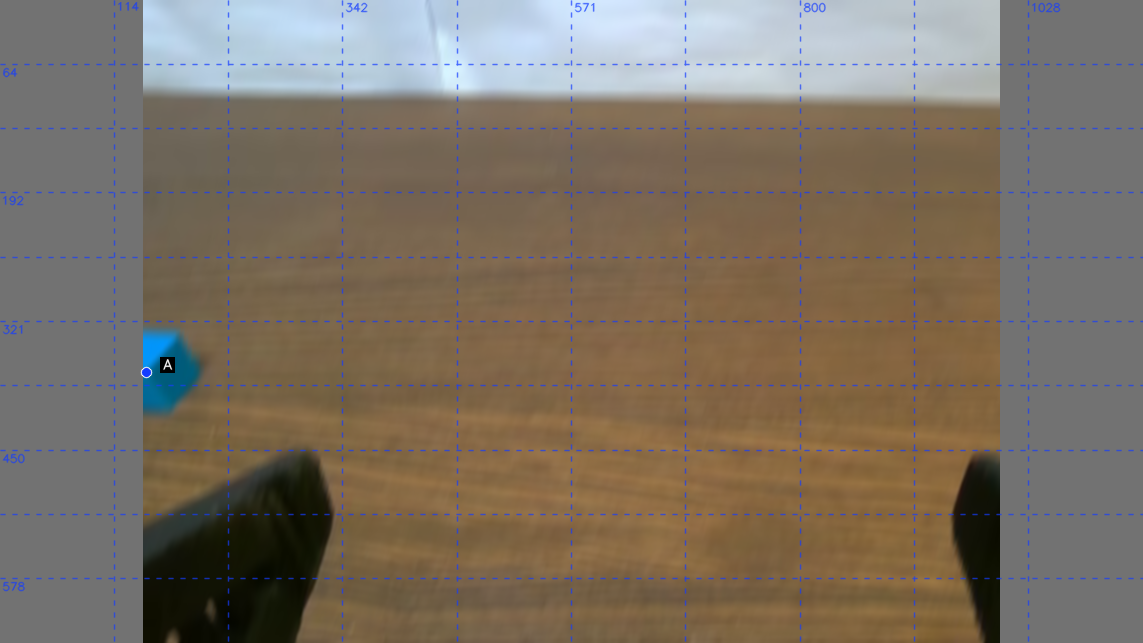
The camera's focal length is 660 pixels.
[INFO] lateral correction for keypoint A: left
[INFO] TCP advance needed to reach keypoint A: 17 cm
